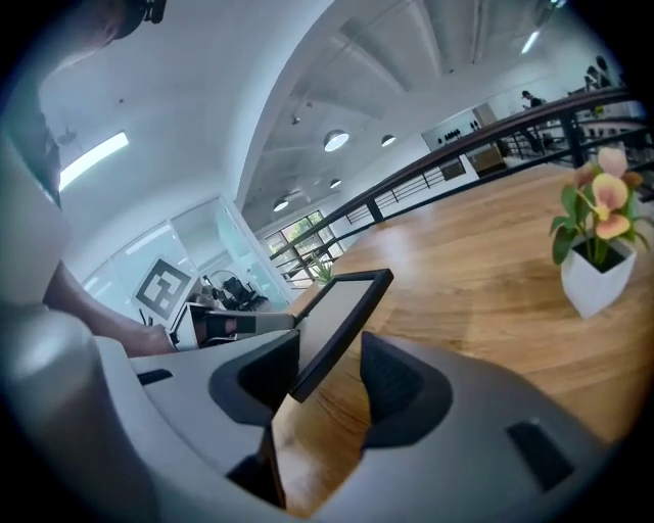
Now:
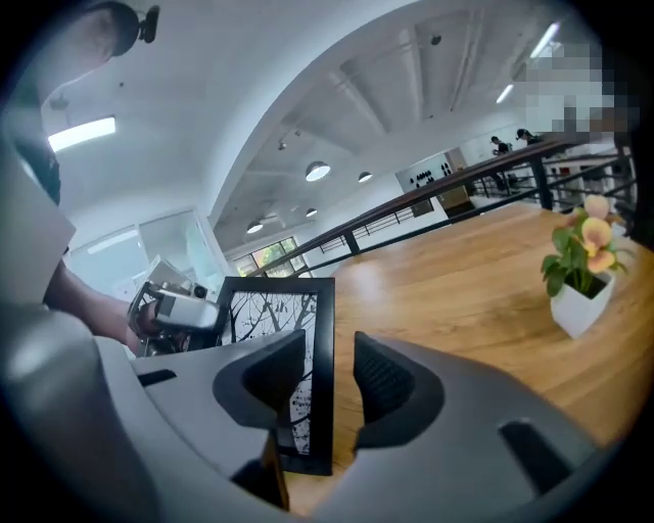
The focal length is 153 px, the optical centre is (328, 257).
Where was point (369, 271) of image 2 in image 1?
[389, 238]
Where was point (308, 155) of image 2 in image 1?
[324, 125]
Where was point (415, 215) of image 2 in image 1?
[446, 178]
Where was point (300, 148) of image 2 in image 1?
[315, 119]
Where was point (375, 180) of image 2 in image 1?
[399, 143]
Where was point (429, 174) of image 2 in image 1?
[458, 133]
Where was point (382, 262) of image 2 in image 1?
[403, 227]
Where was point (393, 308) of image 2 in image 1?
[406, 272]
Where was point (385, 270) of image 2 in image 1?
[404, 236]
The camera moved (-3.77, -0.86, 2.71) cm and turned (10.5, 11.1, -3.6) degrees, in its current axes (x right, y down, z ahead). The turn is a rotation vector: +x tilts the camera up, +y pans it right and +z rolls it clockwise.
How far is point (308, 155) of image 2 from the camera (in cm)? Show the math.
In image 1: (324, 125)
Lens distortion: too large to triangulate
Depth by eye ≈ 379.4 cm
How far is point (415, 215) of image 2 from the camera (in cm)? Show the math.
In image 1: (446, 178)
Lens distortion: too large to triangulate
Depth by eye ≈ 522.5 cm
